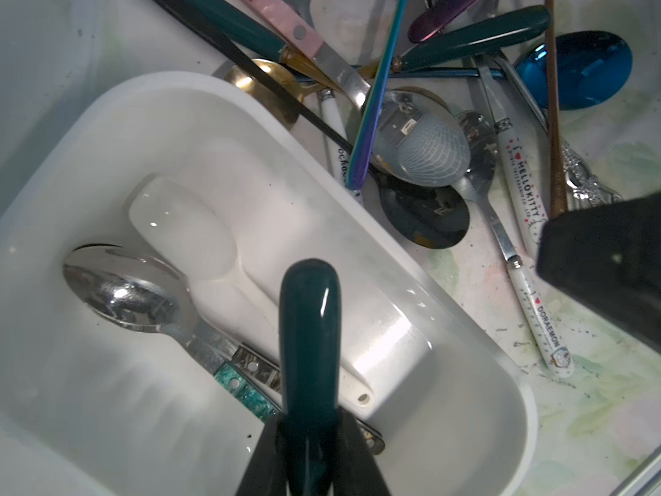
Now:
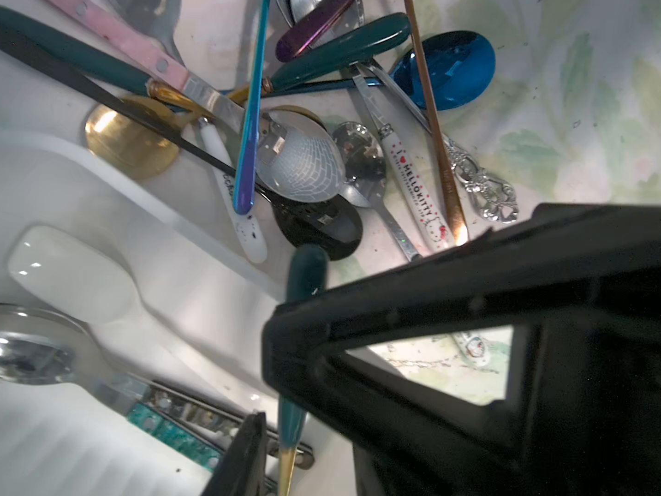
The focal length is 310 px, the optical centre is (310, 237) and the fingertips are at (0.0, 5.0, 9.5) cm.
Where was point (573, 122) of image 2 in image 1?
out of view
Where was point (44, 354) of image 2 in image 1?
[155, 302]
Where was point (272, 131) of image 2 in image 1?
[404, 111]
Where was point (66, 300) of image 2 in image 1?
[176, 252]
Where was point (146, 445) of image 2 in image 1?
[225, 406]
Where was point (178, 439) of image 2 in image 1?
[259, 404]
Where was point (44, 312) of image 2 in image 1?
[156, 261]
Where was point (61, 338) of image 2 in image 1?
[169, 289]
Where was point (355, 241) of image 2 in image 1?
[460, 231]
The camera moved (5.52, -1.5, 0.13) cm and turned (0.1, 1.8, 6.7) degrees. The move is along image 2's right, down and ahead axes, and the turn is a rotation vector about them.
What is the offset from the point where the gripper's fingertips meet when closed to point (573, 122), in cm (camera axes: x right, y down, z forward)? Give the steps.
In image 1: out of view, so can't triangulate
Estimated depth ≈ 20.7 cm
Right of the camera ≈ 17.5 cm
Down from the camera ≈ -7.3 cm
Offset = (right, down, depth) - fingertips = (17.5, -7.3, 20.7) - (0.0, 5.0, 9.5) = (17.5, -12.3, 11.2) cm
Between the fingers? no
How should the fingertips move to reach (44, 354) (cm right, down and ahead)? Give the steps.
In image 1: (155, 302)
Lens distortion: small
With the camera's turn undone = (155, 302) rotated by (-0.1, -1.8, -6.7) degrees = (151, 322)
Parallax in x = 151 - 44 = 107 px
Pixels from centre = 151 - 310 = -159 px
Depth = (focal length × move right - pixels from centre × move ahead) / parallax = (310 × 5.52 - (-159) × 0.13) / 107 = (1711.2 - (-20.67)) / 107 = 1731.87 / 107 = 16.2 cm
Right of the camera ≈ -13.9 cm
Down from the camera ≈ 5.7 cm
Offset = (right, down, depth) - fingertips = (-13.9, 5.7, 16.2) - (0.0, 5.0, 9.5) = (-13.9, 0.7, 6.7) cm
Between the fingers? no
